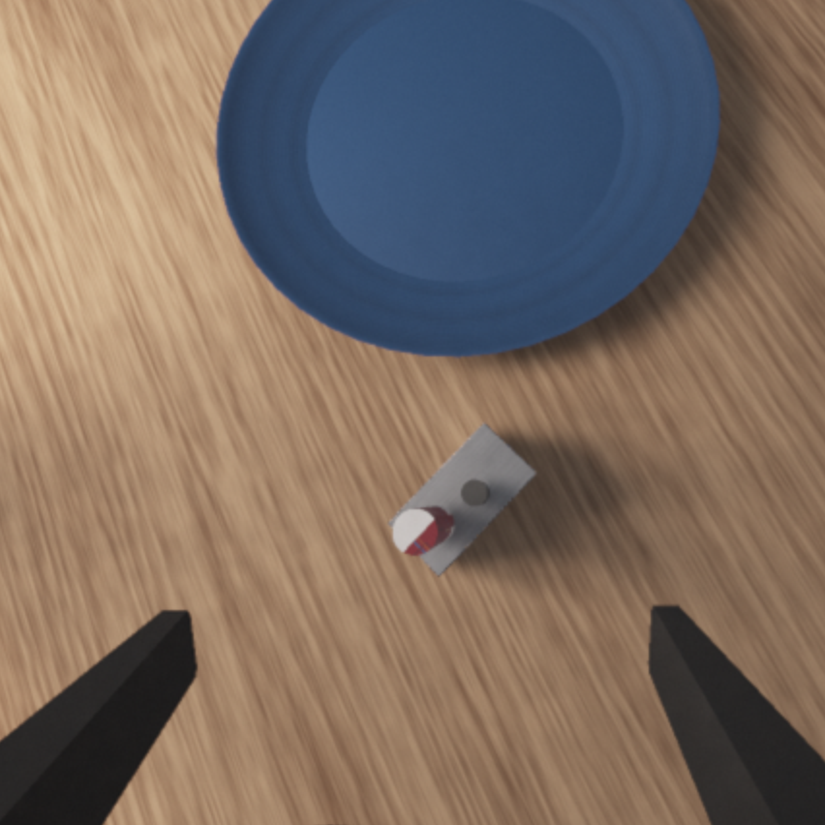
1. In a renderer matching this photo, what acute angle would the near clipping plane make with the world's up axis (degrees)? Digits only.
76
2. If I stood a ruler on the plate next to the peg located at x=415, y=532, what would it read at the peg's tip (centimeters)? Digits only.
5.0
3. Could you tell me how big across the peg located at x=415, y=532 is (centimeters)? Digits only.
1.6
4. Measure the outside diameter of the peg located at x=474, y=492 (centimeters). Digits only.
1.1
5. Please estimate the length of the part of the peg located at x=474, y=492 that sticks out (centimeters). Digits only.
1.9
